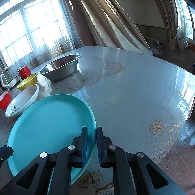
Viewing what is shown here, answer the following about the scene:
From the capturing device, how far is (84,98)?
0.198 metres

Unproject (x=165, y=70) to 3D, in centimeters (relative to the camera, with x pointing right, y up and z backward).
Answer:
(22.6, 9.5, -23.7)

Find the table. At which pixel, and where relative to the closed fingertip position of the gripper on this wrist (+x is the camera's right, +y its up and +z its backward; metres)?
(139, 93), offset (0.093, 0.056, -0.053)

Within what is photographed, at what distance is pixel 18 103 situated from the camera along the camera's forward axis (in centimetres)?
24.3

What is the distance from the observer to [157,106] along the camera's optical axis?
144 mm

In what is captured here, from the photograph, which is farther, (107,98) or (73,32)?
(73,32)

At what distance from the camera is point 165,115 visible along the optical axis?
0.125 meters

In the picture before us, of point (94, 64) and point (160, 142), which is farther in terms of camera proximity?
point (94, 64)

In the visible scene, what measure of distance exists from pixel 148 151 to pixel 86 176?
3.37 inches

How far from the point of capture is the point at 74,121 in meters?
0.147

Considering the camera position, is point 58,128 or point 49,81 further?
point 49,81

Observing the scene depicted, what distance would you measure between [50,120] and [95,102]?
3.82 inches

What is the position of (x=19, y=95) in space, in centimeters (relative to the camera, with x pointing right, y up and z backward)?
(-29.1, 1.6, -25.8)

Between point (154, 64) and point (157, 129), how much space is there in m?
0.257

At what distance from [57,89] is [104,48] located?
477mm

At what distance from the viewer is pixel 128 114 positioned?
0.146 m

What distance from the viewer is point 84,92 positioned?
0.698 ft

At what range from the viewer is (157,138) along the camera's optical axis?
0.102 m
